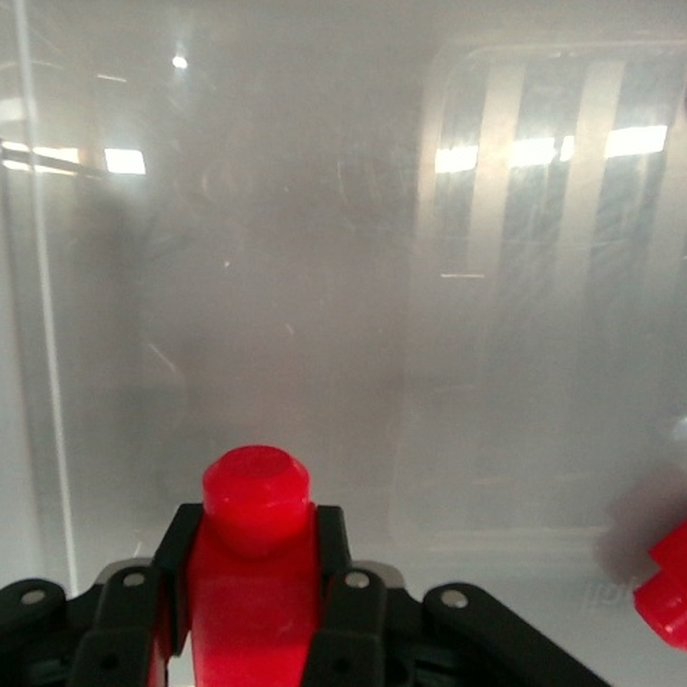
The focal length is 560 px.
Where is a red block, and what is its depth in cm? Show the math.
Position in the image: (254, 566)
Endpoints: (188, 566), (318, 566)
Apparent size = 318 − 188 = 130 px
True size ≈ 3.0 cm
Distance from the camera = focal length × true size / apparent size = 560 × 3.0 / 130 = 12.9 cm
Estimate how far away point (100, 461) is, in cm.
21.4
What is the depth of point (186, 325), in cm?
19.9
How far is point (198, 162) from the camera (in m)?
0.183
